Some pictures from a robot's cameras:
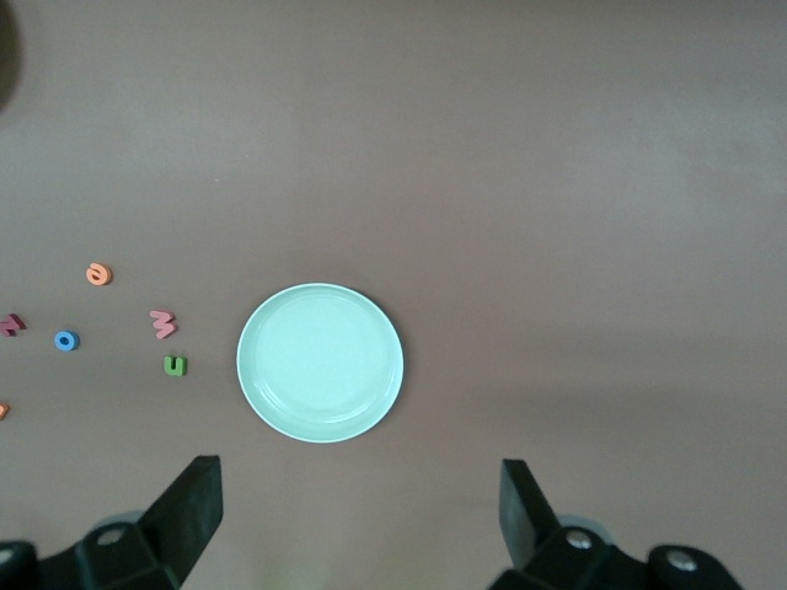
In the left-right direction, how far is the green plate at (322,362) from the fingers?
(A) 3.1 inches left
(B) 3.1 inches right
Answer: A
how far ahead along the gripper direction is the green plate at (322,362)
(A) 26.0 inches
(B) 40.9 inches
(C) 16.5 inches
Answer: C
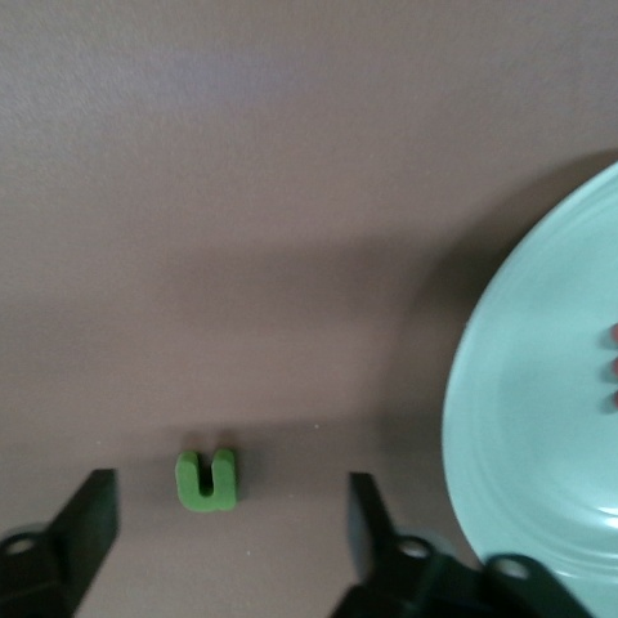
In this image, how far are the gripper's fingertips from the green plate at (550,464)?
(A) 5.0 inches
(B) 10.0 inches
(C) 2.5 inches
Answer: A
